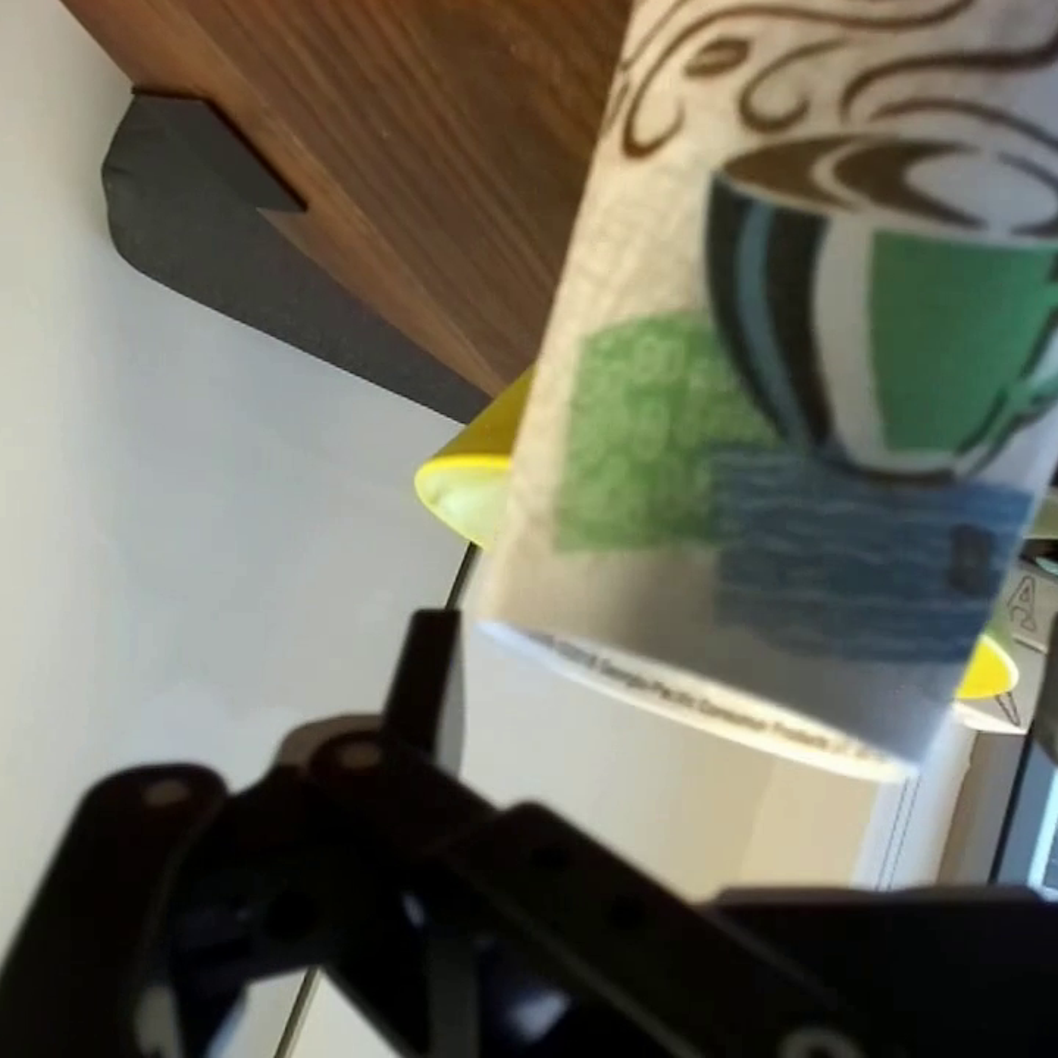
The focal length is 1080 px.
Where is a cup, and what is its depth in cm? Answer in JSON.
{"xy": [902, 281], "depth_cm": 11.3}
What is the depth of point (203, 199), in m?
1.325
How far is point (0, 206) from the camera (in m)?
1.490
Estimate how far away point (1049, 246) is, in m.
0.115
